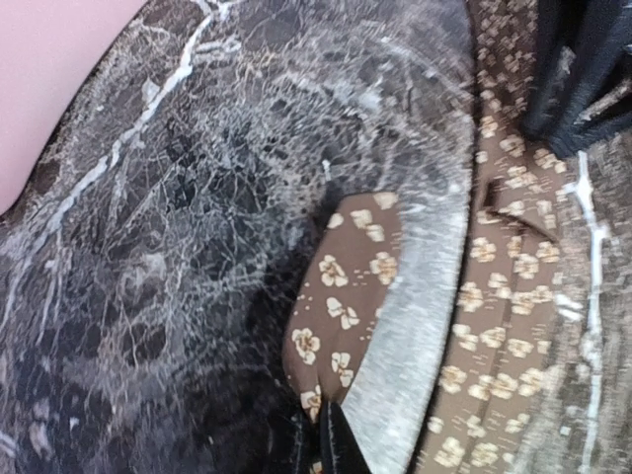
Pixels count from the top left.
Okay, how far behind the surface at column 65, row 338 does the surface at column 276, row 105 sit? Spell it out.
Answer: Three centimetres
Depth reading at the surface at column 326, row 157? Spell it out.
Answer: Thirteen centimetres
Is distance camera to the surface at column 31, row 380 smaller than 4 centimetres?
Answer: No
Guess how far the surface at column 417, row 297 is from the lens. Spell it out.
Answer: Twelve centimetres
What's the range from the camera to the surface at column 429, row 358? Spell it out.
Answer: Twelve centimetres
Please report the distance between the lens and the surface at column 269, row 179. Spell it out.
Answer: Twelve centimetres
